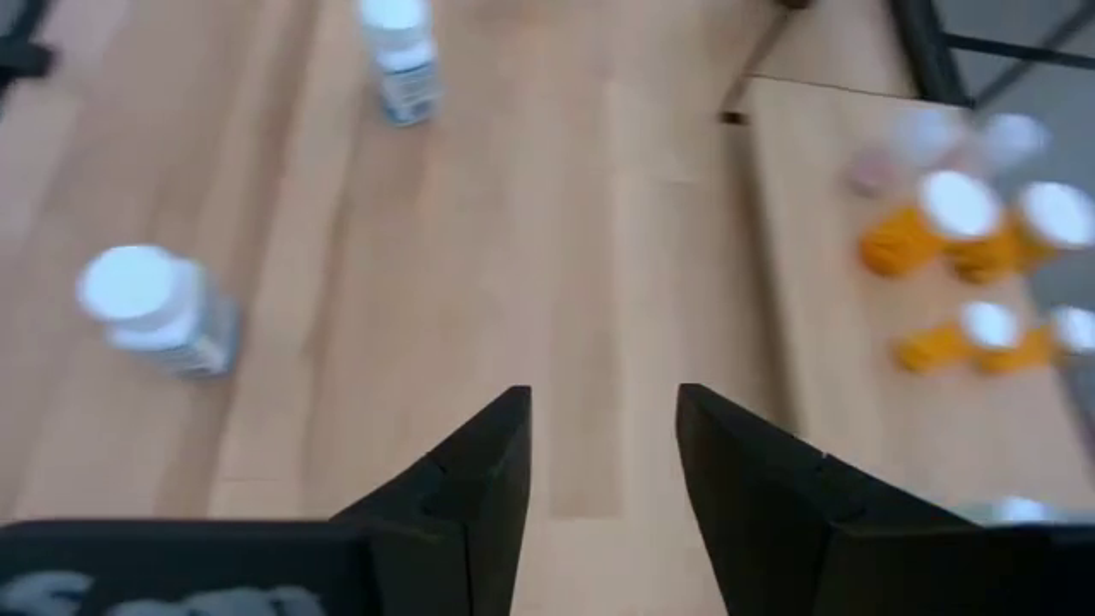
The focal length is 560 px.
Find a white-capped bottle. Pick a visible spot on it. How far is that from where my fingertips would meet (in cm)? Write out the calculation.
Where the fingertips would meet: pixel (603, 404), depth ≈ 10.9 cm
White-capped bottle: pixel (146, 291), depth ≈ 25.8 cm
Forward = object depth - fingertip depth = 25.8 - 10.9 = 14.9 cm
Right of the fingertips ≈ -20.0 cm
Down from the fingertips ≈ -2.7 cm
Total distance = √(forward² + right² + down²) = √(14.9² + (-20.0)² + (-2.7)²) = 25.1 cm
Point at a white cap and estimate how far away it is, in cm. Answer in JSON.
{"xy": [1054, 204], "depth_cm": 33.4}
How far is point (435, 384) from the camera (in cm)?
34.7
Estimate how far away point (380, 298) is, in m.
0.361
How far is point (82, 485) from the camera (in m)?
0.295
